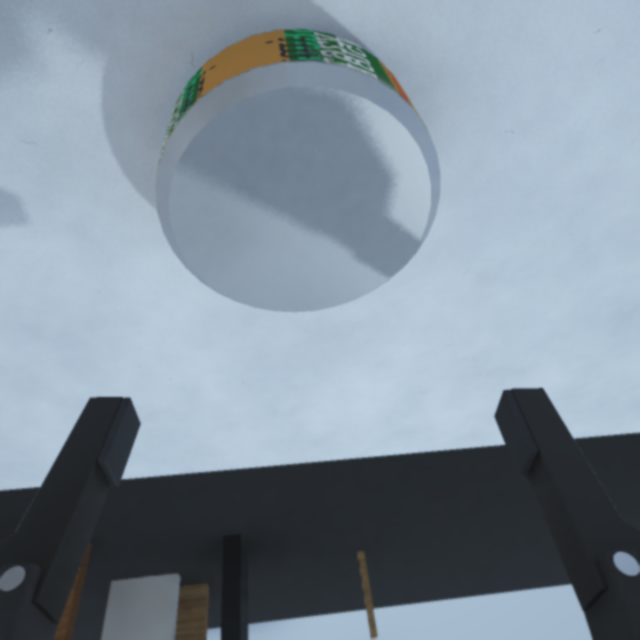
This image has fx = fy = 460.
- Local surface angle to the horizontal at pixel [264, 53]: 90 deg
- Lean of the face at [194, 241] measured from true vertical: 90 deg
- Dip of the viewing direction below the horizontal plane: 43 deg
